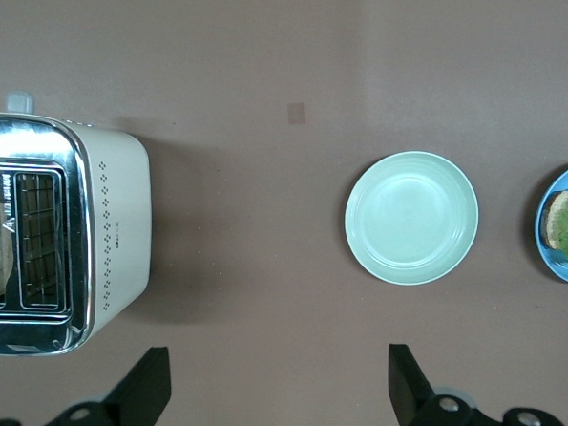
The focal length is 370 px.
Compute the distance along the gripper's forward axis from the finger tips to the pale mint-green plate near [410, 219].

0.396 metres.

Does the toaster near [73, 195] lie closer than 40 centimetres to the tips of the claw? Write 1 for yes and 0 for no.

1

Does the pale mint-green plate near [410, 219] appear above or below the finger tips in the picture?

Above.

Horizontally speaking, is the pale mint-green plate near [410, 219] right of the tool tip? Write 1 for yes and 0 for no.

1

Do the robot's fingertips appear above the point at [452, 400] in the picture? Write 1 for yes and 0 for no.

1.

